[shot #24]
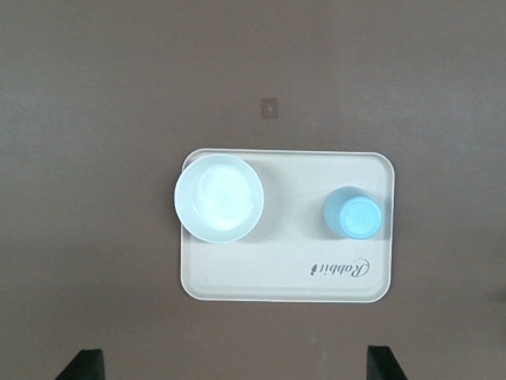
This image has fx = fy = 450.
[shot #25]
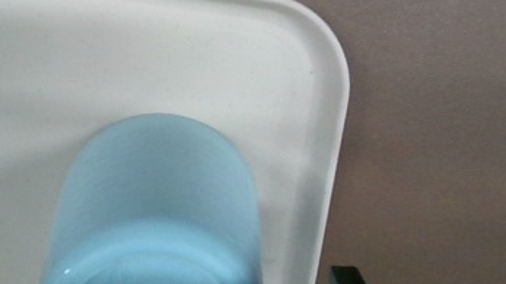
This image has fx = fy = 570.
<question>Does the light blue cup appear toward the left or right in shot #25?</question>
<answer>Left</answer>
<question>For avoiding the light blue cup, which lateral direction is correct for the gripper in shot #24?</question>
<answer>Left</answer>
